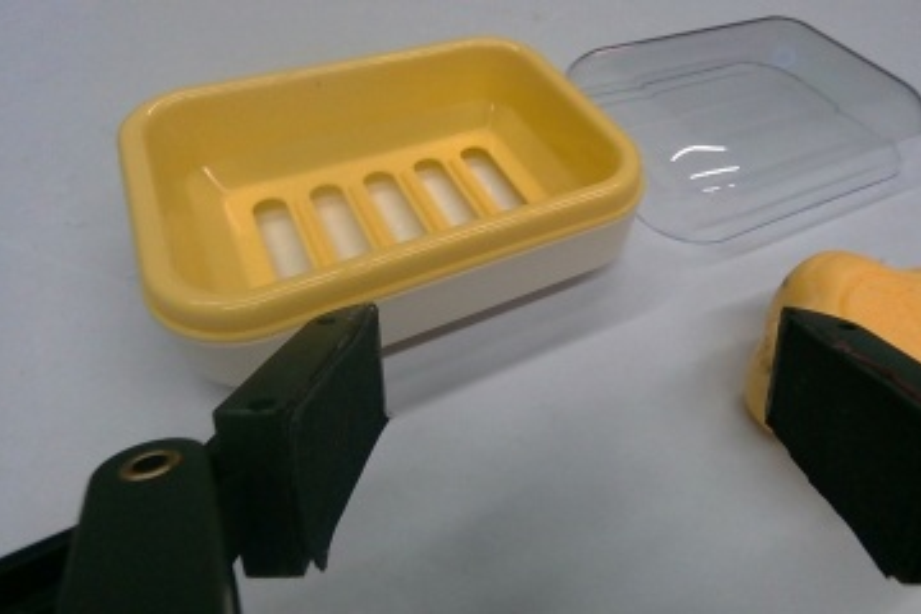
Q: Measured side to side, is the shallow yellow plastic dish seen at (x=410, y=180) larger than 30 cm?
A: no
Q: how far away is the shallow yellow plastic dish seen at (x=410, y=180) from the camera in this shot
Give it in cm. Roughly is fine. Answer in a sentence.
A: Along the camera's viewing axis, the shallow yellow plastic dish seen at (x=410, y=180) is 18 cm out.
